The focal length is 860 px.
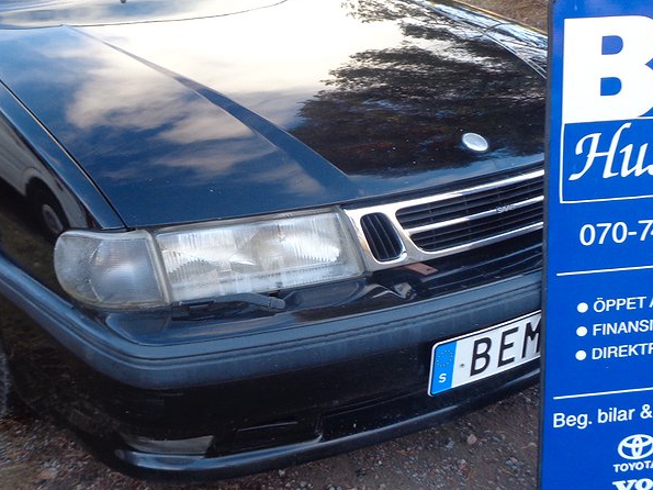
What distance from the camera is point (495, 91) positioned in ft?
7.47

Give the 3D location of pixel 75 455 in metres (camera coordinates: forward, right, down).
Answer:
(2.28, -0.67, 0.56)

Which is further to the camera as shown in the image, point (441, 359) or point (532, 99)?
point (532, 99)

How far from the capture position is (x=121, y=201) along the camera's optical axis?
1.73m

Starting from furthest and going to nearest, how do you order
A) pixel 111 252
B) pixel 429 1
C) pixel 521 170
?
pixel 429 1, pixel 521 170, pixel 111 252

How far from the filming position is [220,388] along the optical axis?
5.56 ft

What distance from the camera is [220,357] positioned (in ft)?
5.49

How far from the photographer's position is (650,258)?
189 centimetres

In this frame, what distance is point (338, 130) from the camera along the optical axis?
199cm

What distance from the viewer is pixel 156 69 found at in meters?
2.23

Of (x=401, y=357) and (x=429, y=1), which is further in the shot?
(x=429, y=1)

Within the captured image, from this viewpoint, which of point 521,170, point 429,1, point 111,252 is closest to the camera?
point 111,252

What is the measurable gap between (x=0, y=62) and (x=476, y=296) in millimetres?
1364

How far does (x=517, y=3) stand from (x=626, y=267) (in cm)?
819

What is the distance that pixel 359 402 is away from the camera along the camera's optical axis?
1.86 meters

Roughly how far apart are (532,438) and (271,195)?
111 centimetres

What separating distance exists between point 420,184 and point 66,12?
1435mm

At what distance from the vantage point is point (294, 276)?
181cm

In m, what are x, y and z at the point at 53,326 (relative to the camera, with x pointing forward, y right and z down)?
(1.81, -0.58, 0.17)

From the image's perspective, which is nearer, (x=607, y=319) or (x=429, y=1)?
(x=607, y=319)

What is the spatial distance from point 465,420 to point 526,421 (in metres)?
0.17

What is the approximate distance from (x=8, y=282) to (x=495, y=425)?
1.36 metres

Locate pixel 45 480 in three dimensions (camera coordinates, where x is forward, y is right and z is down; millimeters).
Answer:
(2173, -710, 594)
